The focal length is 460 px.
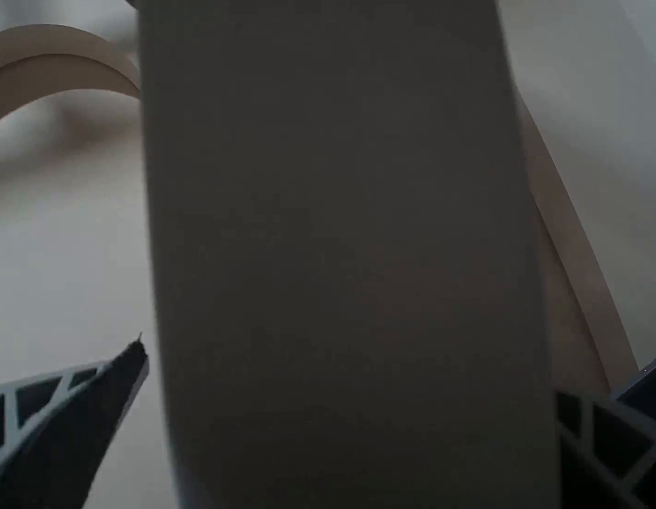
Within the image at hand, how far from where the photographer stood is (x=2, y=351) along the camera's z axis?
1.293 m

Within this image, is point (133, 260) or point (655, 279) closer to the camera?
point (133, 260)

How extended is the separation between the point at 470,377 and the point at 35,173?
169.1 centimetres

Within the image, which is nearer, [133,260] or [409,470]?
[409,470]

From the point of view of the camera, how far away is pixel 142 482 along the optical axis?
4.392ft

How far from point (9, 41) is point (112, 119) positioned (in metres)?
0.428

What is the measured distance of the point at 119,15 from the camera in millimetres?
1357

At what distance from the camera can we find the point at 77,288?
137.6 cm

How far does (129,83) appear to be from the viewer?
151.4 centimetres

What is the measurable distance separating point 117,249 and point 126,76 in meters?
0.622

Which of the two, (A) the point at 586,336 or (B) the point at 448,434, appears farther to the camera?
(A) the point at 586,336

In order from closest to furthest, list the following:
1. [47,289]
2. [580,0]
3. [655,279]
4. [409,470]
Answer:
[409,470], [47,289], [655,279], [580,0]

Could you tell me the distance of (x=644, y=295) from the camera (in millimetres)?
1652

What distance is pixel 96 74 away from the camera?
149.0 cm

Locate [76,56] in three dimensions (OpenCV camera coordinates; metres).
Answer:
(-0.902, -0.712, 1.478)

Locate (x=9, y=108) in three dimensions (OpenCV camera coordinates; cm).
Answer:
(-110.7, -50.4, 139.8)

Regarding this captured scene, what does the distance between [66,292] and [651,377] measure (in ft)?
4.908

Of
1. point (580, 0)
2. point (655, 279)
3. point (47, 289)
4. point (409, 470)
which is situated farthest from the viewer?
point (580, 0)

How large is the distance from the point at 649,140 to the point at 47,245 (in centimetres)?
236.5

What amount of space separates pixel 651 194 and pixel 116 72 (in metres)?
2.130

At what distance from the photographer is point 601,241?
164.3 cm

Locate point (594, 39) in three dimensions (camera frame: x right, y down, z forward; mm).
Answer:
(1171, -926, 1838)

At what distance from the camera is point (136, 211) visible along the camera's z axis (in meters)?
1.456
